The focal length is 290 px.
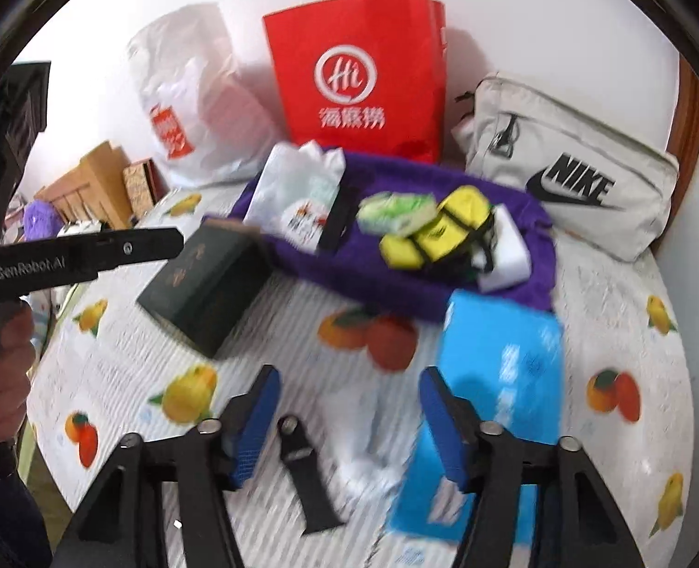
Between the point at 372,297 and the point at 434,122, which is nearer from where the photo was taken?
the point at 372,297

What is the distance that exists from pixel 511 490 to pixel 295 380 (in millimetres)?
191

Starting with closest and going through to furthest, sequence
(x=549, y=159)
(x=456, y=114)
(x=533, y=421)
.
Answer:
(x=533, y=421) < (x=549, y=159) < (x=456, y=114)

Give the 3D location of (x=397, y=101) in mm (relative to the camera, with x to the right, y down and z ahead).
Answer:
(61, -234, 307)

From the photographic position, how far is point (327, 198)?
0.324 metres

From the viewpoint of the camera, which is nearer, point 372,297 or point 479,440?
point 479,440

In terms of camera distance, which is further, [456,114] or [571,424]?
[456,114]

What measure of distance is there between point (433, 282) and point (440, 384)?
0.145 meters

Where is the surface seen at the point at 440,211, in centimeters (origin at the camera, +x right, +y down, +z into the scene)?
(9.0, -7.3, 26.8)

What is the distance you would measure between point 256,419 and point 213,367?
173mm

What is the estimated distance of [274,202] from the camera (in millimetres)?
312

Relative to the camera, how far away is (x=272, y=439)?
18.4cm

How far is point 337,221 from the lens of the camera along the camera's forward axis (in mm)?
314

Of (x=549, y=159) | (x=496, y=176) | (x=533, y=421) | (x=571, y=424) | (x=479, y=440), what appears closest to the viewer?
(x=479, y=440)

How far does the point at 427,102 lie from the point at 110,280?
517 millimetres

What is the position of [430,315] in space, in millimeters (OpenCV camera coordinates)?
(67, 26, 228)

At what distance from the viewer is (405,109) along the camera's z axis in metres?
0.312

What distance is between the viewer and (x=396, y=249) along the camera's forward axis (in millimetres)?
254

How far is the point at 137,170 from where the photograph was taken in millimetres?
646

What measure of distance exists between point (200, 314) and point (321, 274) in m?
0.113

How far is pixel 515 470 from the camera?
0.171 feet

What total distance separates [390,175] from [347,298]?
0.209 meters

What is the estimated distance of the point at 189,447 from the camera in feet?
0.200
